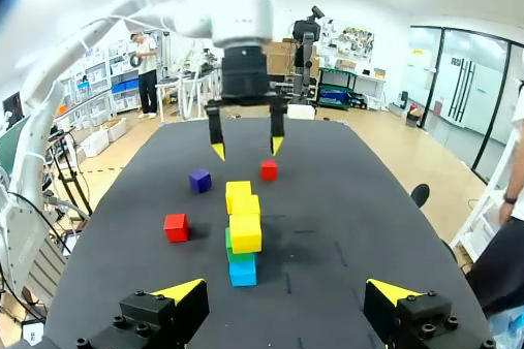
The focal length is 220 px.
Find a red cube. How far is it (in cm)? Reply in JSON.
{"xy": [176, 226], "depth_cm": 27.5}
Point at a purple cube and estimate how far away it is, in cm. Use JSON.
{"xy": [201, 178], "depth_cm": 36.7}
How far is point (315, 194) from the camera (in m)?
0.410
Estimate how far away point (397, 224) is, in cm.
36.6
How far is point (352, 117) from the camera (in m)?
3.421
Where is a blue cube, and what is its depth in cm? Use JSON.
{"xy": [242, 271], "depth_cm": 24.0}
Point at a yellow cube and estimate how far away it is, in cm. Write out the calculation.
Pixel: (244, 226)
Edge pixels: (245, 215), (245, 252)
Apparent size = 252 - 215 = 37 px
Real size ≈ 3.8 cm
Distance from the camera = focal length · real size / apparent size = 220 · 3.8 / 37 = 22.6 cm
